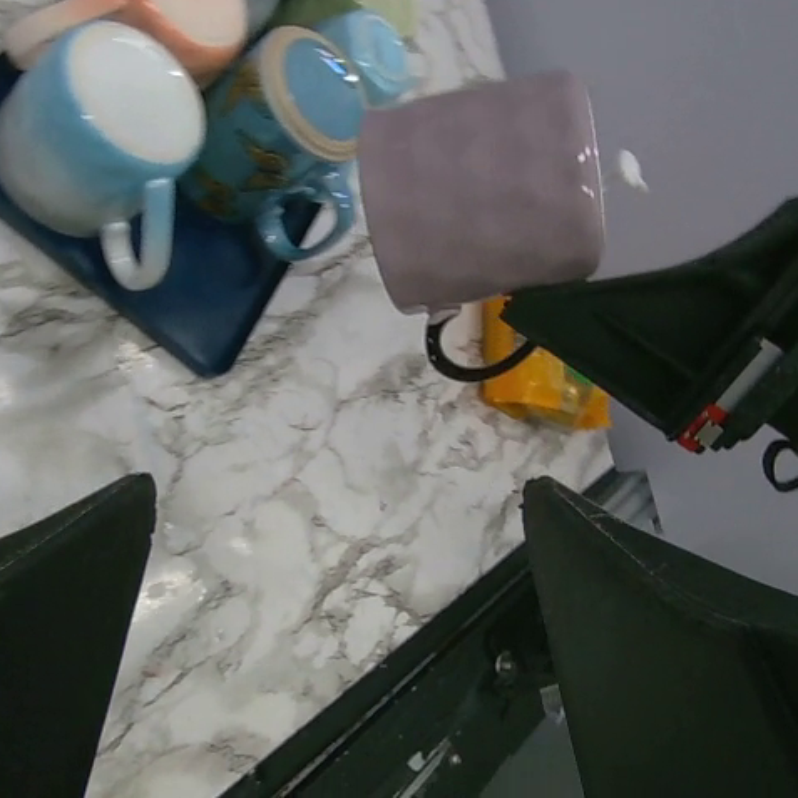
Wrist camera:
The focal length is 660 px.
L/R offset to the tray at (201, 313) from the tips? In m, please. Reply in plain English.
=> With respect to the gripper tips, the lateral displacement of the tray at (201, 313) is 0.103 meters to the left.
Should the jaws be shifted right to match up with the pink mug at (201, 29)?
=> No
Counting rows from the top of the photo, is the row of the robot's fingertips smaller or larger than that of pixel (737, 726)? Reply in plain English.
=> The row number is smaller for the robot's fingertips.
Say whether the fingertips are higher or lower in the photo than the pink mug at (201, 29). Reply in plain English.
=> The fingertips are lower in the photo.
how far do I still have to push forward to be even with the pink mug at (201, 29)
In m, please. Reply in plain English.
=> Along where the gripper points, the separation between its tips and the pink mug at (201, 29) is 0.314 meters.
